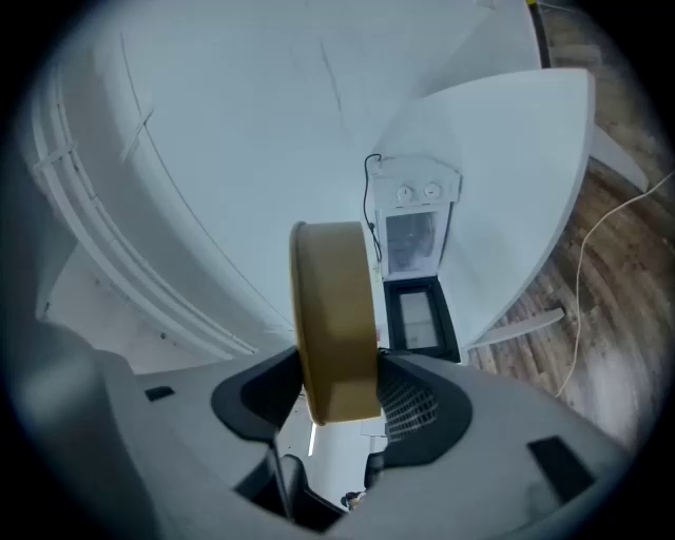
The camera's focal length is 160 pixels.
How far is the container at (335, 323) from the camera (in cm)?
10.3
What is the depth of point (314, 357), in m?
0.095
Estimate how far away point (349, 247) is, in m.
0.107
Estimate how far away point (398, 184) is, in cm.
43.7
